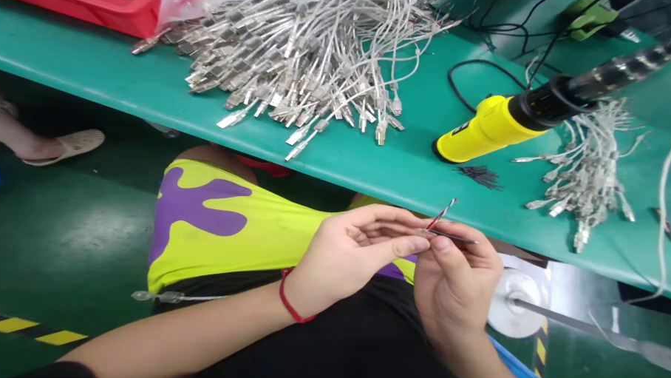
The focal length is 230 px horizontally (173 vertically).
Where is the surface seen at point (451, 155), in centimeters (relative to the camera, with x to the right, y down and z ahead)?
(19.9, -7.7, 37.4)

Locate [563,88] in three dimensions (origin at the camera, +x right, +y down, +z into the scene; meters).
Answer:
(0.241, -0.140, 0.210)

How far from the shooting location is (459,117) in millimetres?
443

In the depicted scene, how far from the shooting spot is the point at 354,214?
0.21m

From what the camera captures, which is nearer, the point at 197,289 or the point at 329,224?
the point at 329,224

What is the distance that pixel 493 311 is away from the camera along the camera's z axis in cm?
115.9

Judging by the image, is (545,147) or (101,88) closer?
(101,88)

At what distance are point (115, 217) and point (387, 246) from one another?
1.21 m

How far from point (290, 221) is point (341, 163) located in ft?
0.51

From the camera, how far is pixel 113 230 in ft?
3.30

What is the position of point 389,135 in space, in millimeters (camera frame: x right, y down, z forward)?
(97, -127, 398)

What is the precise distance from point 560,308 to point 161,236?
1868 millimetres

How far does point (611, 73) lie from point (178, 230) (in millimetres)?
574

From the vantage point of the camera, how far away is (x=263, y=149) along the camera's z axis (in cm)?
35.5

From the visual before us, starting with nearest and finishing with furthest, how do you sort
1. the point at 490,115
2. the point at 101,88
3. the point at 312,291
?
1. the point at 312,291
2. the point at 490,115
3. the point at 101,88

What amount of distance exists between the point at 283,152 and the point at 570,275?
1.94 meters

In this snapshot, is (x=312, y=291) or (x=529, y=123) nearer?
(x=312, y=291)

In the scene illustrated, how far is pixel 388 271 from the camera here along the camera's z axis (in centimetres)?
39.2

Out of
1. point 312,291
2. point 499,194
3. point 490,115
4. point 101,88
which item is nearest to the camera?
point 312,291

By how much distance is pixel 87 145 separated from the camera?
99.1 cm

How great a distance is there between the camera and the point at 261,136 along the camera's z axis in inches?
14.08

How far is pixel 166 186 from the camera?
443mm

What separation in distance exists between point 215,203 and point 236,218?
48 millimetres
